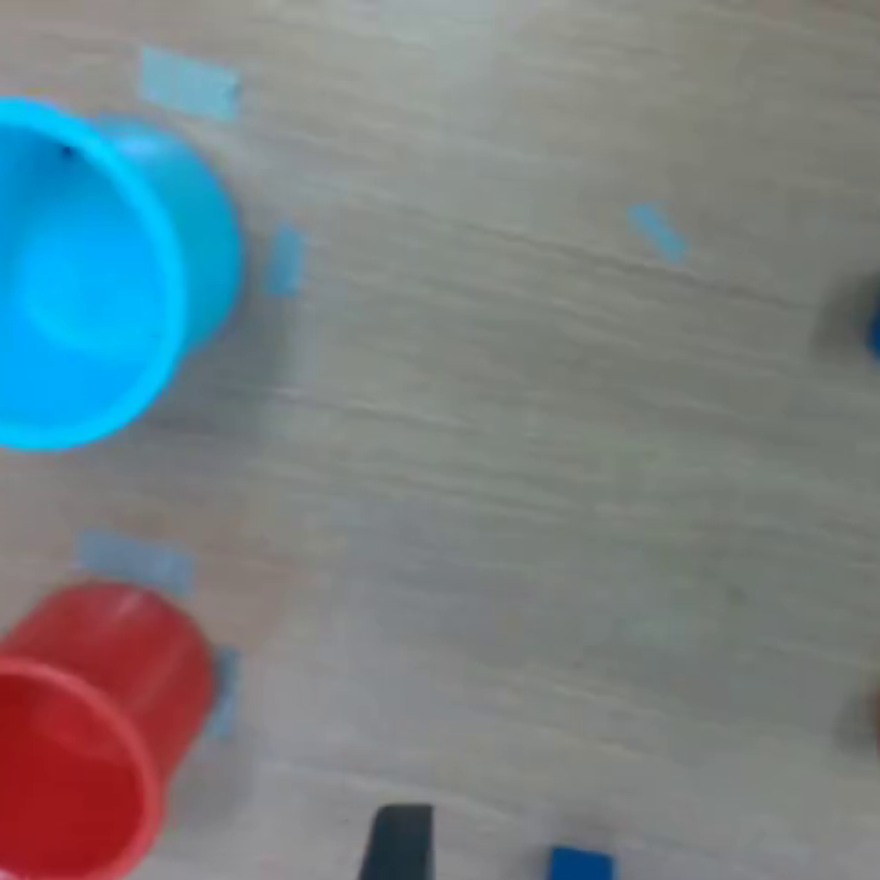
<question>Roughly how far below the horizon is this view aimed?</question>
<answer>68°.</answer>
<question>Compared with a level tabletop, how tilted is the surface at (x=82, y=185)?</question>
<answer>3°.</answer>
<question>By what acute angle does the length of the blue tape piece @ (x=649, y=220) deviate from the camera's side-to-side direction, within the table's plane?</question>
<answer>42°.</answer>
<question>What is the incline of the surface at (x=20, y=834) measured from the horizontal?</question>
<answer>88°.</answer>
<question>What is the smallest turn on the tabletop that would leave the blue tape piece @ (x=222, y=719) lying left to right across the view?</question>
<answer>80°.</answer>
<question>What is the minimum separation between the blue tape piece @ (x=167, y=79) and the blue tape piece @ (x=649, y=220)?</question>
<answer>13 cm.</answer>
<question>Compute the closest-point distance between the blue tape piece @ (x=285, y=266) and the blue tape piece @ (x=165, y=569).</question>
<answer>11 cm.</answer>
